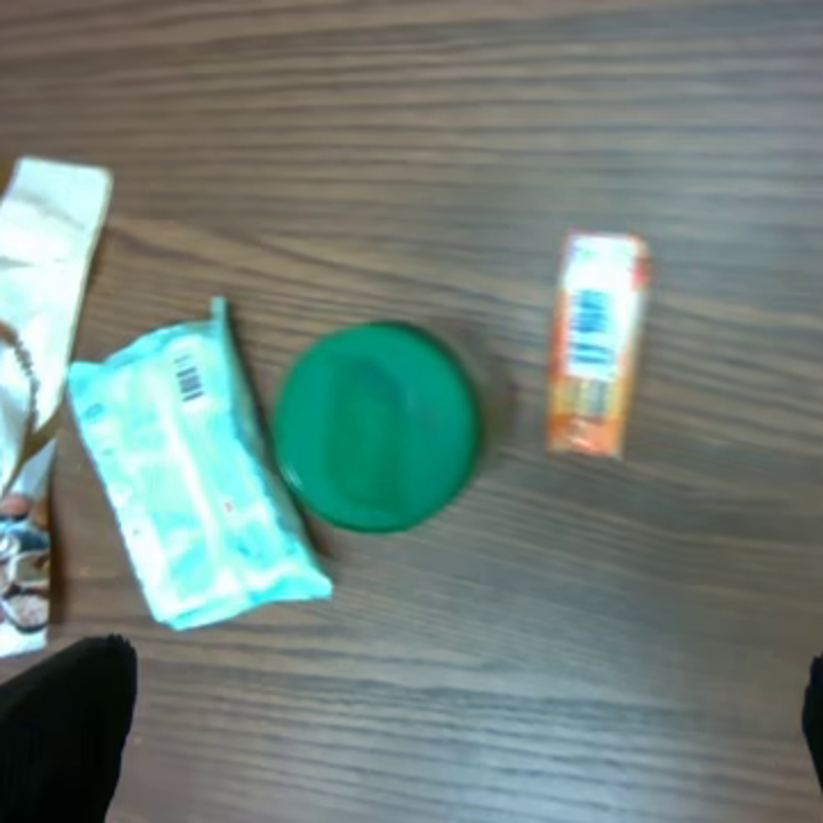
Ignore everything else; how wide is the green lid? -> about 2.5 in
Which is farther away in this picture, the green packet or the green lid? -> the green packet
